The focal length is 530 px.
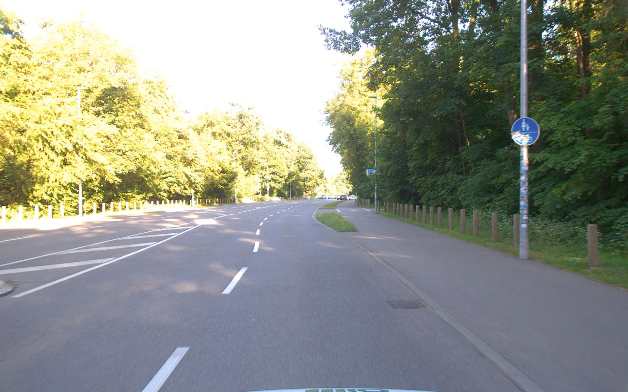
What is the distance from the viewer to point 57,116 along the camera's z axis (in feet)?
114

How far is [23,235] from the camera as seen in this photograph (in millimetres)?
17967

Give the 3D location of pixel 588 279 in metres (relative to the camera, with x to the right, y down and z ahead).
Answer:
(4.49, 1.38, 8.80)

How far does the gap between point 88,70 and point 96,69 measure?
5.78 ft

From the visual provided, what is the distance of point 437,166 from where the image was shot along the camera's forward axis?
103 ft

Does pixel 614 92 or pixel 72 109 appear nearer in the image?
pixel 614 92

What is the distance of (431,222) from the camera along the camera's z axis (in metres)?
23.4

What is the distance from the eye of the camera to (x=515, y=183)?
61.7 ft

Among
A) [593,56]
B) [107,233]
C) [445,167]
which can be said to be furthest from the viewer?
[445,167]

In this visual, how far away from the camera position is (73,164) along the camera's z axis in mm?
35806

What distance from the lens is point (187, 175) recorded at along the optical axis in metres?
62.4

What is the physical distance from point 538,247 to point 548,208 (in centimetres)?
393

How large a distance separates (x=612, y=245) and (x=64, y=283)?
11071mm

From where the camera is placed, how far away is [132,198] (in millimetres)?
49221

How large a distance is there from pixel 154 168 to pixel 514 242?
40808 mm

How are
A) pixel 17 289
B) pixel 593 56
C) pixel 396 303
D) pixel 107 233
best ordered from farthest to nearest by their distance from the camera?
pixel 107 233, pixel 593 56, pixel 17 289, pixel 396 303

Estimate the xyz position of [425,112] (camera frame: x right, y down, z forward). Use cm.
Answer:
(516, -375, 2573)

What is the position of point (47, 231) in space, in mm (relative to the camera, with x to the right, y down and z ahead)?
(-10258, 1397, 19961)

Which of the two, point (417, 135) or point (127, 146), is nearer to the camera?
point (417, 135)

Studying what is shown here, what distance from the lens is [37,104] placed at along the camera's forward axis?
126ft

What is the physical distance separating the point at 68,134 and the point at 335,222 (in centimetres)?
2077

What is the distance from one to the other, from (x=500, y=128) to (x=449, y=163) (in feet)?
13.9

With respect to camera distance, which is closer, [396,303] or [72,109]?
[396,303]
